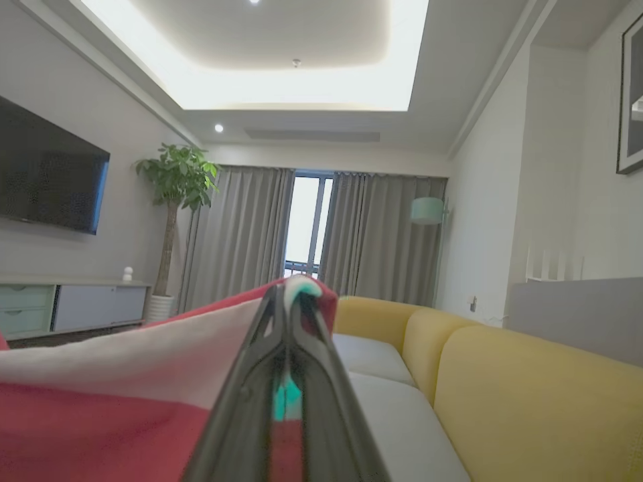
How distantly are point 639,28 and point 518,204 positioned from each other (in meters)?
0.791

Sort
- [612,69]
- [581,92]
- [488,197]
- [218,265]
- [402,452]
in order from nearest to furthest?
[402,452] < [612,69] < [581,92] < [488,197] < [218,265]

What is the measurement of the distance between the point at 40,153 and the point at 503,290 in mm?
2937

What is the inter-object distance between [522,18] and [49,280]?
3134 mm

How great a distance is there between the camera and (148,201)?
10.616ft

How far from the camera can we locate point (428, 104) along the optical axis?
292.7cm

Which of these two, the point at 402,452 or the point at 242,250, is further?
the point at 242,250

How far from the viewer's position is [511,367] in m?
0.831

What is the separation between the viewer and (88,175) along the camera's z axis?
243.4 centimetres

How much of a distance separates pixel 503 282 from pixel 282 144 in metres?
2.982

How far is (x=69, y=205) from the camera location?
2.273 metres

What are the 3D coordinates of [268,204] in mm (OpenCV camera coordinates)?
(-648, -440, 3991)

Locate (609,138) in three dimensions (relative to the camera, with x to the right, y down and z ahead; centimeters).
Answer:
(123.2, -43.9, 154.1)

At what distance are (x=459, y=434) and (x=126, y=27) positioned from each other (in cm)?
326.5

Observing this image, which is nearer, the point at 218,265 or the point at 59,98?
the point at 59,98

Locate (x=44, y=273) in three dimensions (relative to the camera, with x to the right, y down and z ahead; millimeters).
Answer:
(-2020, 228, 2169)

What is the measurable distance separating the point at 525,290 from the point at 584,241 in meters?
0.384

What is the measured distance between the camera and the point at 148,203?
323.7 cm

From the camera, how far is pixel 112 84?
269.8cm

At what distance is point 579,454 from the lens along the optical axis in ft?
1.638

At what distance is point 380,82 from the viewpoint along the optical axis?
9.319ft

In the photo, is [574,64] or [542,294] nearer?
[542,294]

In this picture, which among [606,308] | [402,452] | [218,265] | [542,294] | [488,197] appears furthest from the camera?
[218,265]
